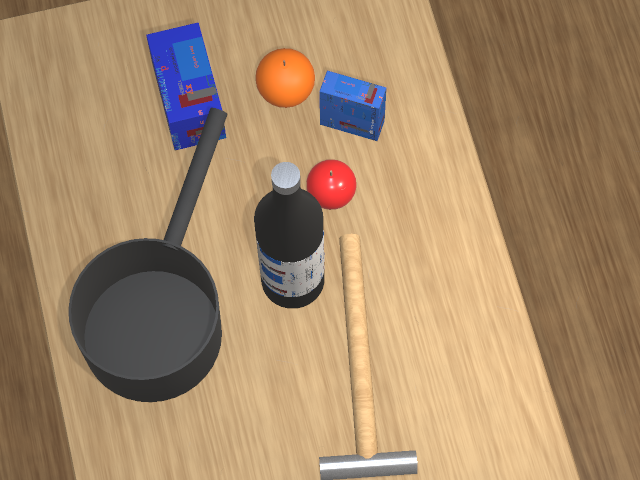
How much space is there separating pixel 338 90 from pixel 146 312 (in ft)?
1.143

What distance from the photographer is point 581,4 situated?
310.7 centimetres

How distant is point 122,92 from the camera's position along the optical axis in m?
2.120

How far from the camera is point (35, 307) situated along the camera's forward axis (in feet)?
9.496

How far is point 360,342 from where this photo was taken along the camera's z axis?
6.449 ft

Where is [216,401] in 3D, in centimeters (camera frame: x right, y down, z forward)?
(-12.0, 18.8, 196.7)

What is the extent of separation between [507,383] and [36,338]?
44.93 inches

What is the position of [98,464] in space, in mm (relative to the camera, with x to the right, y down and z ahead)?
(-254, 257, 1940)

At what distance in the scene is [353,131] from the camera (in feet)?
6.843

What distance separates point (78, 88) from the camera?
2122mm

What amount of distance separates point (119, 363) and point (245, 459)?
0.188 meters

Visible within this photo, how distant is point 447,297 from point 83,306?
1.407 ft

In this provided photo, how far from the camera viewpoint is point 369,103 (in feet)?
6.587

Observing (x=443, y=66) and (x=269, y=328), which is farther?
(x=443, y=66)

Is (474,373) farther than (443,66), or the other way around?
(443,66)

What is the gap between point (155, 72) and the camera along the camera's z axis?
6.759ft

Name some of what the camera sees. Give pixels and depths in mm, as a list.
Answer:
- box (352, 105): 2021 mm
- bottle (290, 240): 1826 mm

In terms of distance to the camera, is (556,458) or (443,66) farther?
(443,66)
